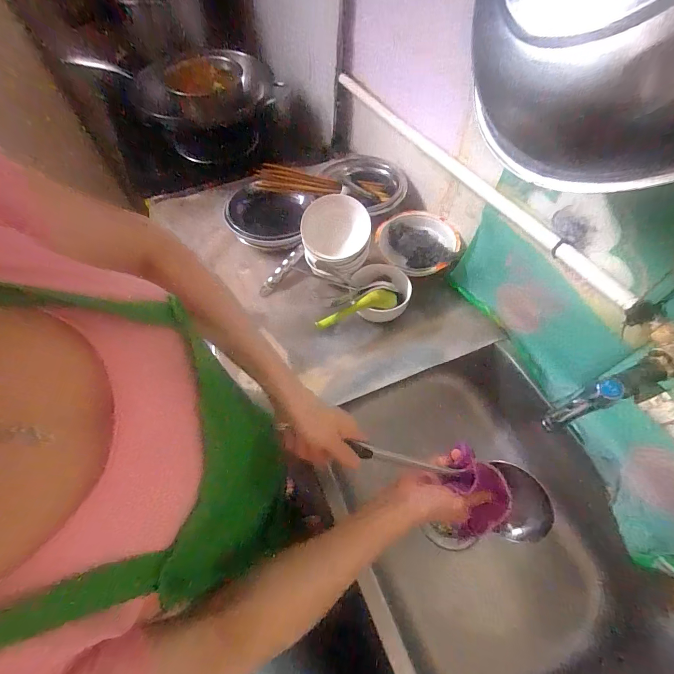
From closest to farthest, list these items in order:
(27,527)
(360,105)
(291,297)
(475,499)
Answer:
(27,527) → (475,499) → (291,297) → (360,105)

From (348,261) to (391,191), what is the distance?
24.8 cm

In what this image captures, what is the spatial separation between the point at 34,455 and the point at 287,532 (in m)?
0.263

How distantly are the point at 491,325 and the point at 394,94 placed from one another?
0.623 meters

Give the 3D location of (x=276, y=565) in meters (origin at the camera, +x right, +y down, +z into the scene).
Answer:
(-0.060, 0.227, 0.349)

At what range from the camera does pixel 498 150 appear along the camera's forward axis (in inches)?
12.51

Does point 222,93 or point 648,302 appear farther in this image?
point 222,93

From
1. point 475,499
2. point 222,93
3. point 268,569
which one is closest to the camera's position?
point 268,569

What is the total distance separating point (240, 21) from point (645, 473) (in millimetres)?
1097

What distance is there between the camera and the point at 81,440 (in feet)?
0.624

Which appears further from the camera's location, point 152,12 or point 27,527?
point 152,12

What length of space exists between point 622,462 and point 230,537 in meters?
0.510

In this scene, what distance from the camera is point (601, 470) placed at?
0.498 meters

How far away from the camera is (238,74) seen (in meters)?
0.846

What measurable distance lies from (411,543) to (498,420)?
10.37 inches

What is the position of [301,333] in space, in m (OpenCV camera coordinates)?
(-0.062, -0.005, 0.608)

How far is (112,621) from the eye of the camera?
174 mm

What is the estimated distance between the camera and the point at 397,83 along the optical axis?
2.617 ft

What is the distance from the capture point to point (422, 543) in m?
0.607

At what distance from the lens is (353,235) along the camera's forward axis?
1.823ft

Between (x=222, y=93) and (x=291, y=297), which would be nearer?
(x=291, y=297)

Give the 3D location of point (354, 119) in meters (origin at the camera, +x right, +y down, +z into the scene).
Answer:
(0.039, -0.496, 0.802)

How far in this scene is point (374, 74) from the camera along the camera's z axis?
0.795m
